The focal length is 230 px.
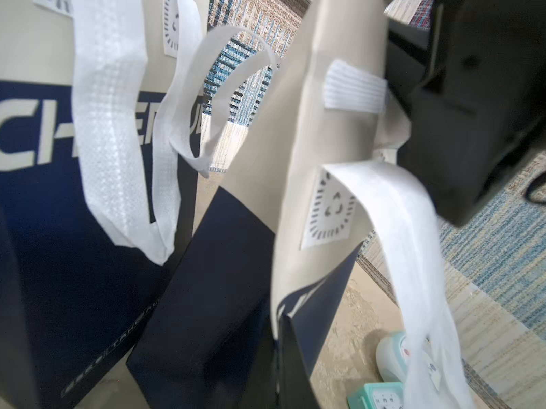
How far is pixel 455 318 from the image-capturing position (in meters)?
0.416

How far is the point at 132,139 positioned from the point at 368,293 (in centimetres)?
43.5

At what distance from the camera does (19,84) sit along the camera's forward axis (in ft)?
0.216

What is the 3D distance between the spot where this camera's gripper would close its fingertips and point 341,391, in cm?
21.2

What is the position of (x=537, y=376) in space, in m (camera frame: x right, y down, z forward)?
(0.396, 0.240, 0.335)

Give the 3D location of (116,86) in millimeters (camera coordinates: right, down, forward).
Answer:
(-52, -37, 78)

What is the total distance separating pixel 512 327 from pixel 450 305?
0.081m

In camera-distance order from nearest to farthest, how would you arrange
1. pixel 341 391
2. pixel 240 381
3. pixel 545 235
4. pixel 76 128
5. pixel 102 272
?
pixel 76 128, pixel 240 381, pixel 102 272, pixel 341 391, pixel 545 235

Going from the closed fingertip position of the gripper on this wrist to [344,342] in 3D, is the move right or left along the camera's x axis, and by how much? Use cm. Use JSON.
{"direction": "right", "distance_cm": 9.1}

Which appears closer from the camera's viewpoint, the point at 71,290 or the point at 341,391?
the point at 71,290

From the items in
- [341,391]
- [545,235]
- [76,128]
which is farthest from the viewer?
[545,235]

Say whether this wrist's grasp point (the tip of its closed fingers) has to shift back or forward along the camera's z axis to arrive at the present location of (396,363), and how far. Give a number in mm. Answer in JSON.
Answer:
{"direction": "forward", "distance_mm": 170}

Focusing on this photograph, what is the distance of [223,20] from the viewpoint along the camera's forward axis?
0.399m

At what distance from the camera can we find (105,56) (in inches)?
2.82

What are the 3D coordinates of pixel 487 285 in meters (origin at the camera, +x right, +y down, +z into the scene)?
(0.370, 0.131, 0.386)

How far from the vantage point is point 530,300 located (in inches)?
13.58

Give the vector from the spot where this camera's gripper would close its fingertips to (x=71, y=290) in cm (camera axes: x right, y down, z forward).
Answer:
(-9.5, -1.1, 1.2)

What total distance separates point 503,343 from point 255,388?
51.4 cm

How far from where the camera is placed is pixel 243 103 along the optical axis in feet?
1.660

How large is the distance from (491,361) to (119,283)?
553 millimetres

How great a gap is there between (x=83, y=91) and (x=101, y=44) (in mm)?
15

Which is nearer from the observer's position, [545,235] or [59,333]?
[59,333]

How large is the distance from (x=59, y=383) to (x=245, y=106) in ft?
1.598

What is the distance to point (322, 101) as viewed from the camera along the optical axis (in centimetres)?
5.9

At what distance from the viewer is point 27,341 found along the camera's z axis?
0.340ft

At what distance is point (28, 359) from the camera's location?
4.28 inches
